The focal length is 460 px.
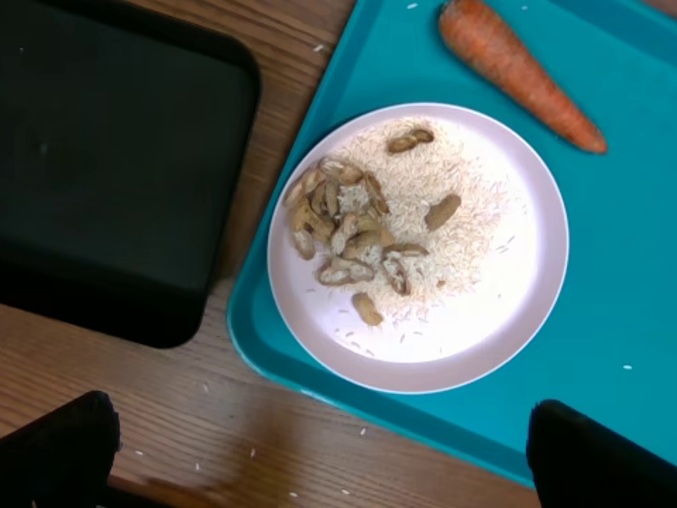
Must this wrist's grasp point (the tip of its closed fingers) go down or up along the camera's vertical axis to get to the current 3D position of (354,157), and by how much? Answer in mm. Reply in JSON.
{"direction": "up", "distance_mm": 93}

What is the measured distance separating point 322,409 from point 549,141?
0.238 meters

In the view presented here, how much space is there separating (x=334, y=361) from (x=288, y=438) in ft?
0.261

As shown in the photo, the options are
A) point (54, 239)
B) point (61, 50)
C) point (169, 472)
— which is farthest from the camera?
point (169, 472)

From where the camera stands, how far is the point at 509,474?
1.110ft

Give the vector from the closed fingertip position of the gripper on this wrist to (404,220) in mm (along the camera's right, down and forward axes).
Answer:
(44, -54, 190)

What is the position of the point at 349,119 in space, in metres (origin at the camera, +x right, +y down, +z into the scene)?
(0.006, -0.083, 0.282)

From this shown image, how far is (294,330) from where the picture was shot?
29.5 centimetres

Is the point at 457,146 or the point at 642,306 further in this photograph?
the point at 642,306

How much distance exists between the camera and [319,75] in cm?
28.0

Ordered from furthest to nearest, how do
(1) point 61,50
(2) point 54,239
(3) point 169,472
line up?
(3) point 169,472 > (2) point 54,239 > (1) point 61,50

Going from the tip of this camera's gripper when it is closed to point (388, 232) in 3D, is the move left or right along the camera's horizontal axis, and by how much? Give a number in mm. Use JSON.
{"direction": "right", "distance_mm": 35}

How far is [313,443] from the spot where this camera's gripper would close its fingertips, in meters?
0.270

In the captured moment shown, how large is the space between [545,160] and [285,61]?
0.568 ft

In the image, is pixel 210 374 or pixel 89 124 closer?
pixel 89 124

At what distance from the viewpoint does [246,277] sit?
294 millimetres

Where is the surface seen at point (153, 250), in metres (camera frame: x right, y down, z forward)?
(-0.124, -0.002, 0.301)

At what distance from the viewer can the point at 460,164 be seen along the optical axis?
0.934 feet

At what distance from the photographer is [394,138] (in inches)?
10.97

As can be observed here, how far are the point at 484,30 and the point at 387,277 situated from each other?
151 mm

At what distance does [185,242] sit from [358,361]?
14.2cm

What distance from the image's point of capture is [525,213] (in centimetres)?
29.3

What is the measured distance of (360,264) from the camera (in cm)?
28.9

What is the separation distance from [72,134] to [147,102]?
53 mm

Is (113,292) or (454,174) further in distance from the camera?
(113,292)

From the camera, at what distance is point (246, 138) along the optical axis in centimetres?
28.4

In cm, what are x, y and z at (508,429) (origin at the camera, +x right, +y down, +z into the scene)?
(12.5, 12.9, 33.9)
